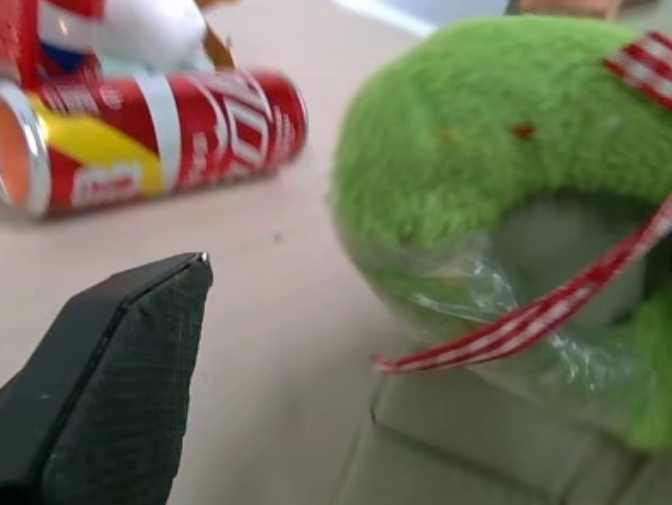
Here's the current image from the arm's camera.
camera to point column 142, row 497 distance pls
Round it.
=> 3 in.
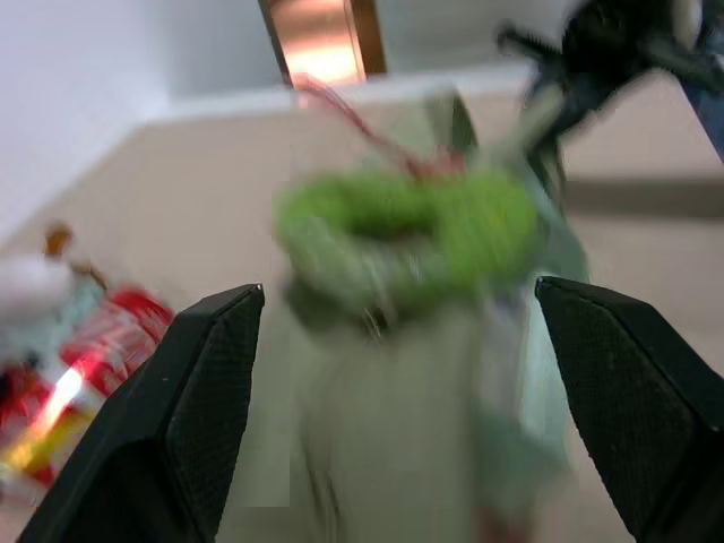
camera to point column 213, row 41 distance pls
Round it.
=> 36 in.
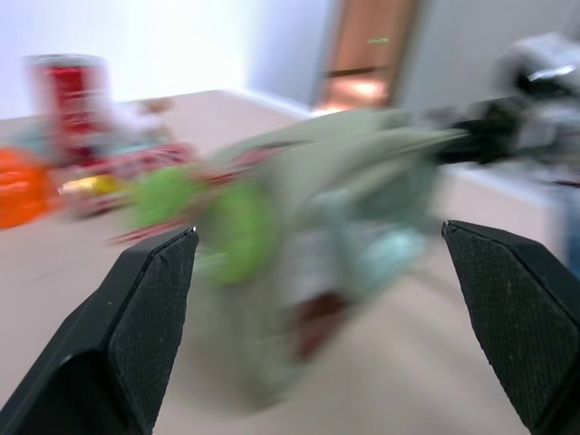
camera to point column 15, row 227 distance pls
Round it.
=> 14 in.
